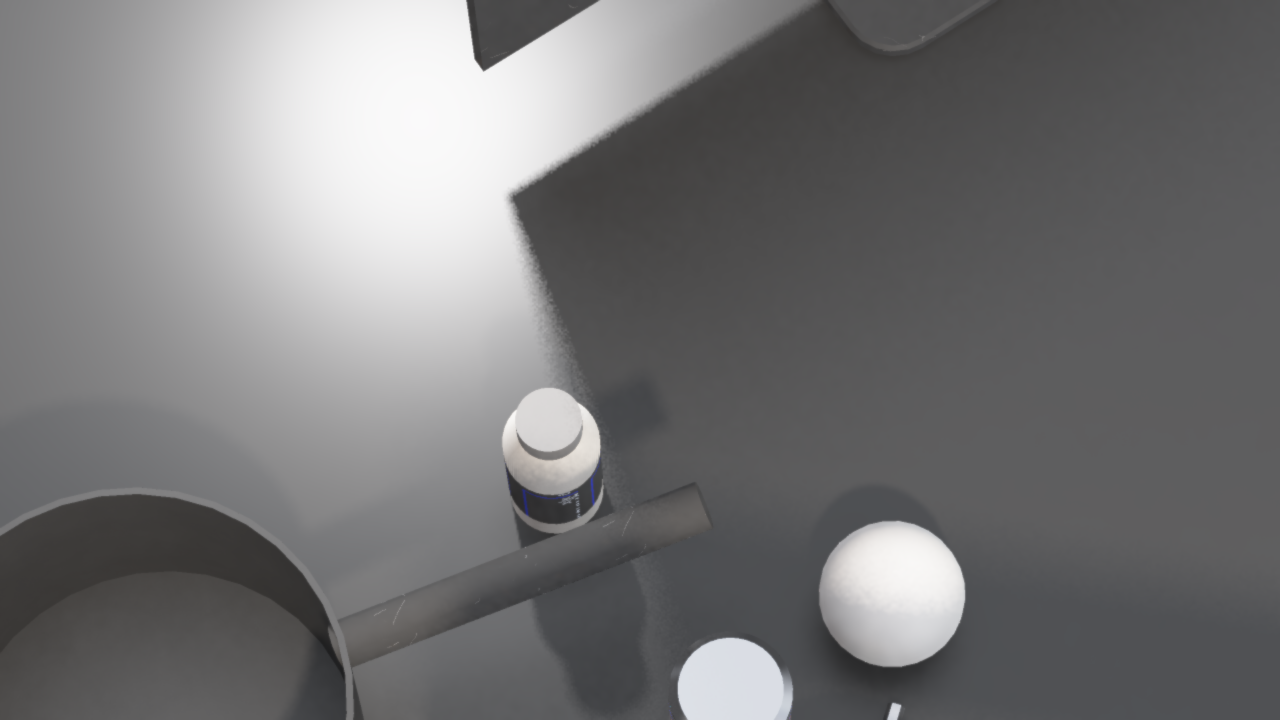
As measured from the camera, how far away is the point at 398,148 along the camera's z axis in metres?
1.74

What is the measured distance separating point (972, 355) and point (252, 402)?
0.34 metres

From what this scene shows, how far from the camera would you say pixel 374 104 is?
1.75m

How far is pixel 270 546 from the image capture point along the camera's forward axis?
1.56 meters

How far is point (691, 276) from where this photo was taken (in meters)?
1.72

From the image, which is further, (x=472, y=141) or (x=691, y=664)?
(x=472, y=141)

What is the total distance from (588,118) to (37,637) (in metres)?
0.37

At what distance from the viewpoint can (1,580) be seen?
1596 mm

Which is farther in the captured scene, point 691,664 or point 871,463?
point 871,463

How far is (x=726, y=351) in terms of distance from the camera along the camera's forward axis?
170.3 centimetres

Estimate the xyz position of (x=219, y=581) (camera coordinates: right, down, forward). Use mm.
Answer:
(-197, 104, 1664)

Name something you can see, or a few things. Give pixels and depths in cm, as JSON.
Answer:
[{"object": "ball", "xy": [891, 594], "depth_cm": 159.3}]

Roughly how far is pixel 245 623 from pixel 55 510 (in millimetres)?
131

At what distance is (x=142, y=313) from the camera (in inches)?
67.46

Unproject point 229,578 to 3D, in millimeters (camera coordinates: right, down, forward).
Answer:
(-192, 102, 1659)

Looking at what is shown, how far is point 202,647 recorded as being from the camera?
5.423ft

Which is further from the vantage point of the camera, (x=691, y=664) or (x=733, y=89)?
(x=733, y=89)

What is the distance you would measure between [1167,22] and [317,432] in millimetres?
466
